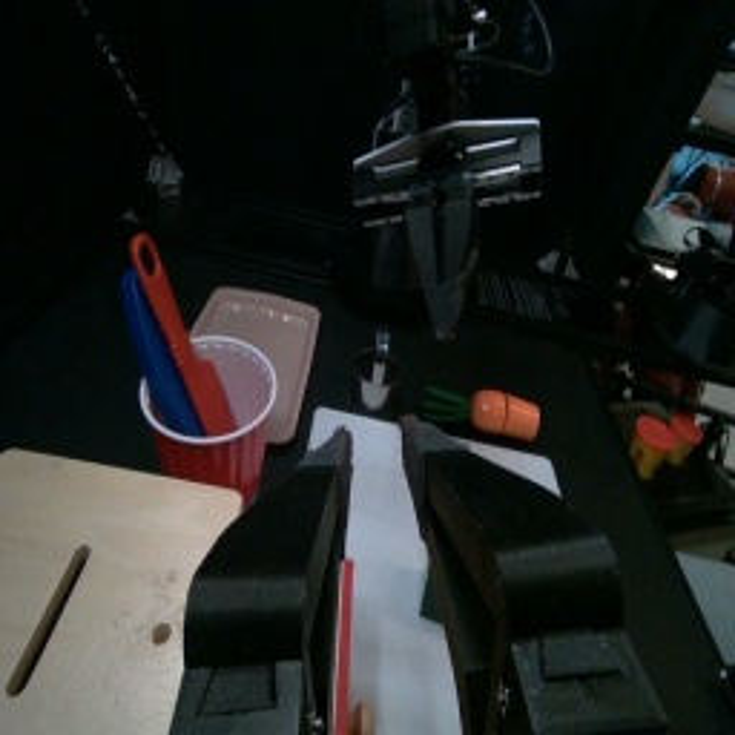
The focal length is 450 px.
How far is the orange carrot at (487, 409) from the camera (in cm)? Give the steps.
True size: about 11.3 cm
Opposite edges: (430, 398), (537, 420)
Size in the image = sqrt((537 - 430)^2 + (420 - 398)^2) = 109 px
Distance = focal length * true size / size in the image = 450 * 11.3 / 109 = 46.7 cm
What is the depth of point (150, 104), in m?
0.65
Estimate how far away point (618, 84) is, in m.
0.63
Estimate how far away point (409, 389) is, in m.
0.51
